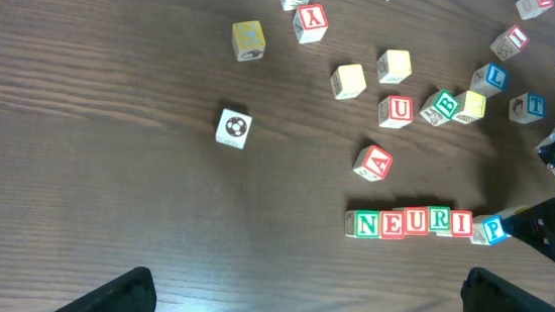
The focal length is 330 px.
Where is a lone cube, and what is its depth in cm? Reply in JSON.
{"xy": [233, 129], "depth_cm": 33.6}
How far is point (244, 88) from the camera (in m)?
0.375
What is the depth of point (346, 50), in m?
0.415
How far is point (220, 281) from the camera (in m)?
0.340
